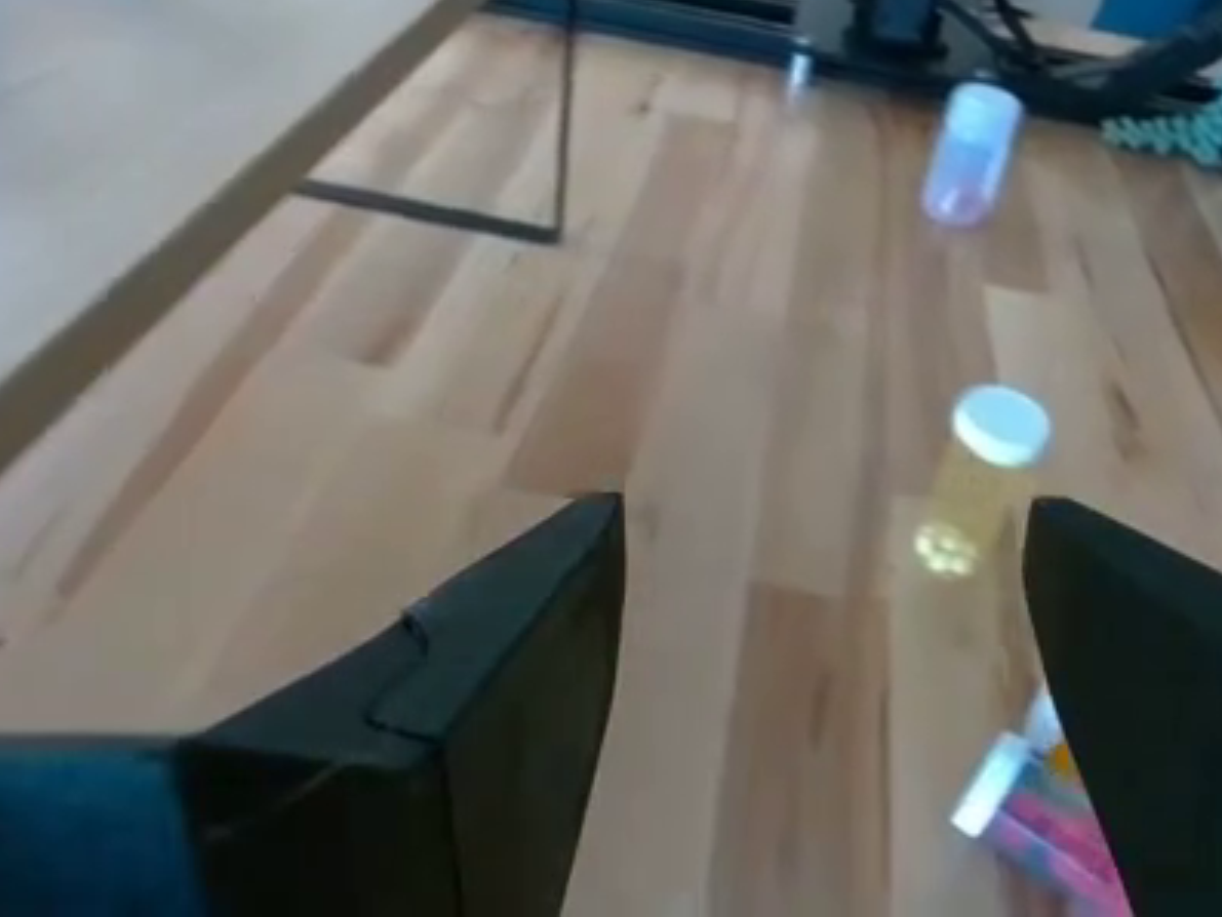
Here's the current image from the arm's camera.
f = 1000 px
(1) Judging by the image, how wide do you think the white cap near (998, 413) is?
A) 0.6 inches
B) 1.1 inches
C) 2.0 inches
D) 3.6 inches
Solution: B
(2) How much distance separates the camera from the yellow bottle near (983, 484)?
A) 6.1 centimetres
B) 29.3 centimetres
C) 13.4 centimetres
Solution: B
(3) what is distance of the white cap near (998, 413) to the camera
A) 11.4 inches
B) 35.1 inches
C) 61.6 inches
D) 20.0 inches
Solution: A
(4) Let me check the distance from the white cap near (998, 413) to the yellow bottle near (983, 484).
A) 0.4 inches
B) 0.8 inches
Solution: B
